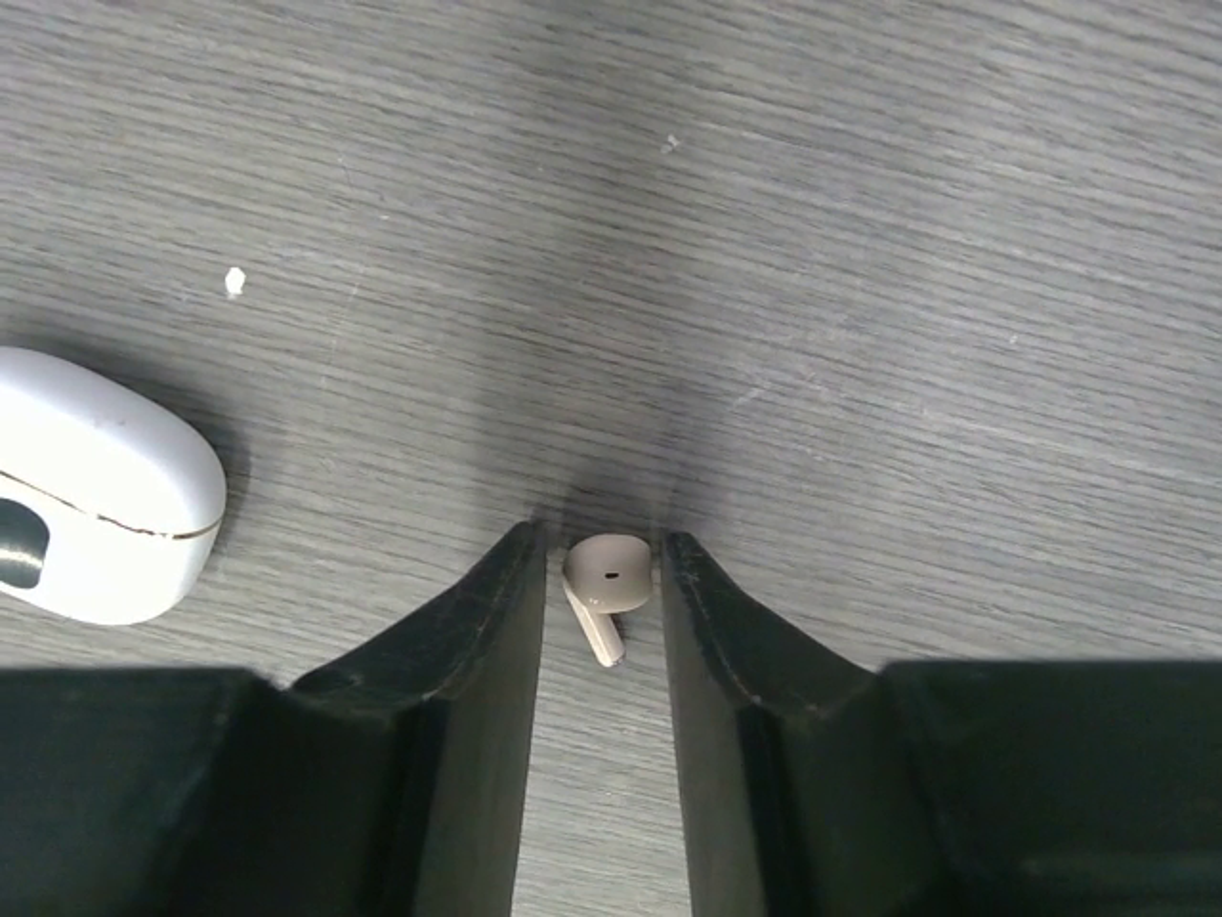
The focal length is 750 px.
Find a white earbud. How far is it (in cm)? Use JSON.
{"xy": [608, 568], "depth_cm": 14.7}
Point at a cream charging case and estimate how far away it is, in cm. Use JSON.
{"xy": [111, 488], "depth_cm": 12.6}
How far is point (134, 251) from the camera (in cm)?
13.3
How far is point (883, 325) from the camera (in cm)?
13.3
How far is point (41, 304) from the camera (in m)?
0.137
